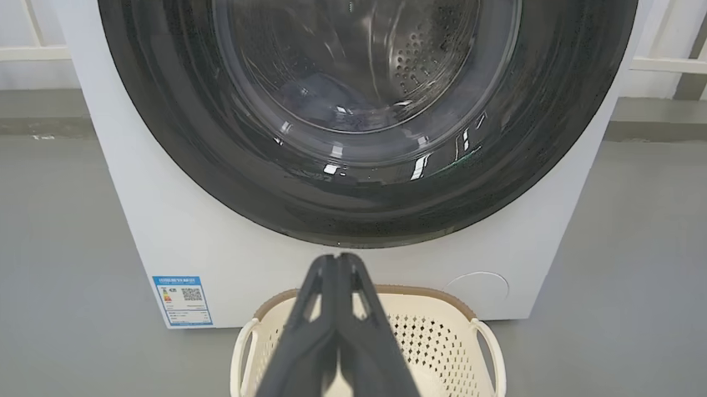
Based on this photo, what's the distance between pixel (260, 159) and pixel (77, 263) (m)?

0.498

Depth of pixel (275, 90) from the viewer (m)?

0.426

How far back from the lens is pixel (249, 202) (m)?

0.444

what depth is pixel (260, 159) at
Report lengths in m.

0.434

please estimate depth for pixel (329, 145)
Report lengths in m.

0.455

